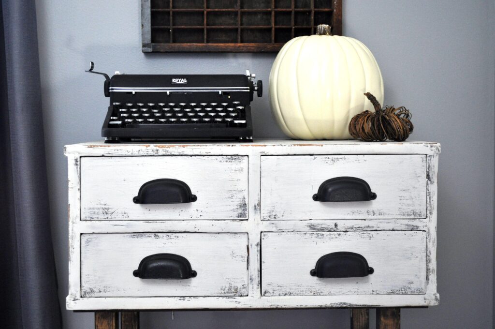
- Which object has the greater depth, point 260,45 or the typewriter keyboard?
- point 260,45
- How far is the white ceramic pumpkin at 322,84 away from the typewriter keyboard at 178,114?
- 11 inches
- Now find how far point 260,45 is from the woven twig pumpkin at 382,123.
- 16 inches
